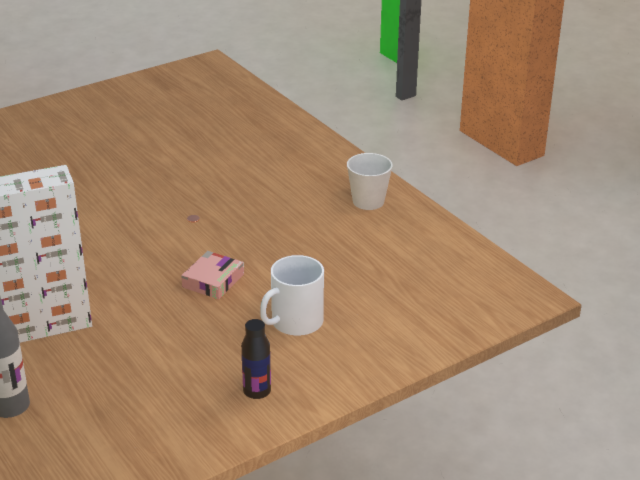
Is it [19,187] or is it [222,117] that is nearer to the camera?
[19,187]

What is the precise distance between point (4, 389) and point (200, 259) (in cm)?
46.2

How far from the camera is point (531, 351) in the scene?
302.7 cm

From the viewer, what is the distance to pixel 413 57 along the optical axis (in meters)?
4.11

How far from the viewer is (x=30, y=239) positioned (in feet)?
6.07

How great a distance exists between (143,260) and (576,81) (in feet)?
8.46

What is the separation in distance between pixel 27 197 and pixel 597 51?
317.5 centimetres

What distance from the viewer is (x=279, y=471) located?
2670 millimetres

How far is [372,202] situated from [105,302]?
55.7 cm

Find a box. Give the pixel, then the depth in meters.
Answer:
(213, 274), 2.060 meters

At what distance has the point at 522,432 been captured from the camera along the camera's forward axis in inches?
109.41

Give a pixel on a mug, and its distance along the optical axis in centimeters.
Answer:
(295,301), 192.6 centimeters

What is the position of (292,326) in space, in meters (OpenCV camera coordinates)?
(-0.045, 0.143, 1.956)

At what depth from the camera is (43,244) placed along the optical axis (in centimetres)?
186.2

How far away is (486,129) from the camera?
3.87 metres

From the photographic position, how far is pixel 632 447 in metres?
2.74

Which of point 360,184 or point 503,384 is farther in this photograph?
point 503,384

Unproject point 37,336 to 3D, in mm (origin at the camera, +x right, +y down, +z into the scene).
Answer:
(-466, 159, 1951)
